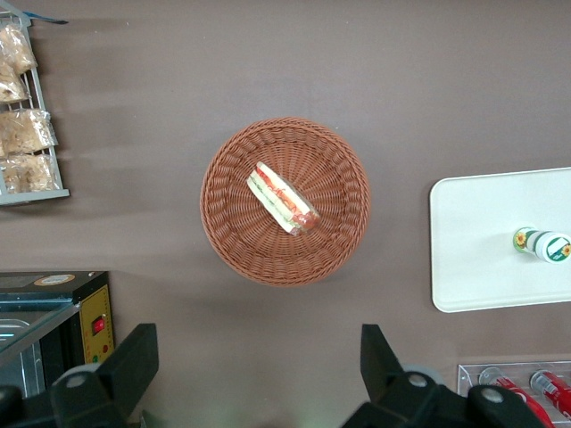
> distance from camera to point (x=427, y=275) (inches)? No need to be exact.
Approximately 26 inches
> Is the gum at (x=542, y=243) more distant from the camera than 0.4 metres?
Yes
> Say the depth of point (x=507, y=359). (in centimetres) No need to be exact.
Approximately 69 centimetres
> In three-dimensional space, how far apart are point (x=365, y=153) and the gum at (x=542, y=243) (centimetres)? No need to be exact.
Approximately 33 centimetres
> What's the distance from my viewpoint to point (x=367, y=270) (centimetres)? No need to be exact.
Approximately 66 centimetres
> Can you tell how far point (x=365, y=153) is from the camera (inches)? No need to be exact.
Approximately 25 inches
